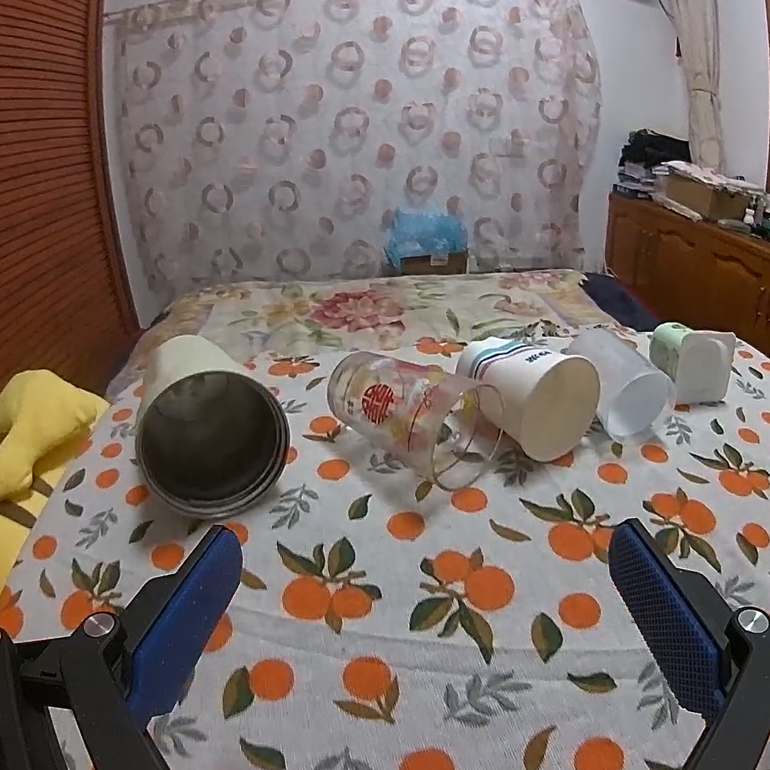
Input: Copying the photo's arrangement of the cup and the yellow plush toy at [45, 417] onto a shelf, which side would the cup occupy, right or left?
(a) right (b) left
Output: a
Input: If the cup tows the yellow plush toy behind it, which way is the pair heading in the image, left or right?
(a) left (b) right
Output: b
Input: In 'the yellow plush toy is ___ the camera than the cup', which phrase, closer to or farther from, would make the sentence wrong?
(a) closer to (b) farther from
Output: a
